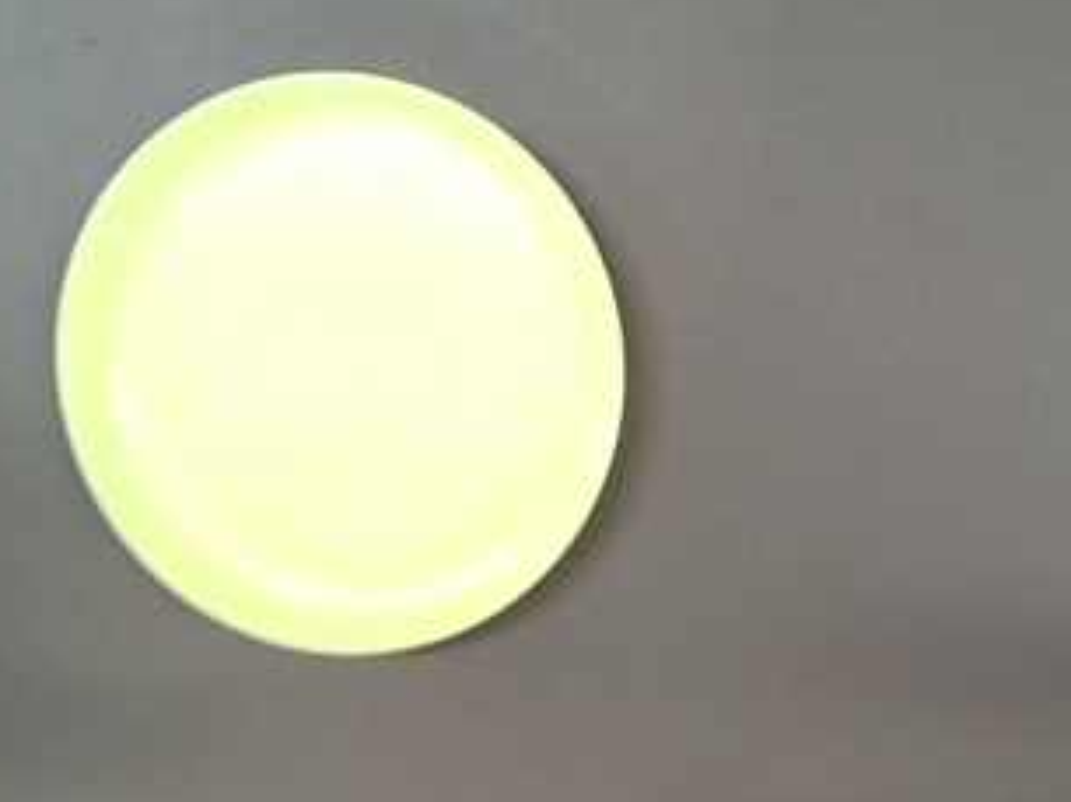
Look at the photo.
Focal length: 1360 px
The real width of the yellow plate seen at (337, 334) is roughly 18.2 centimeters.
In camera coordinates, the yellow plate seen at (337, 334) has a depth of 43.8 centimeters.
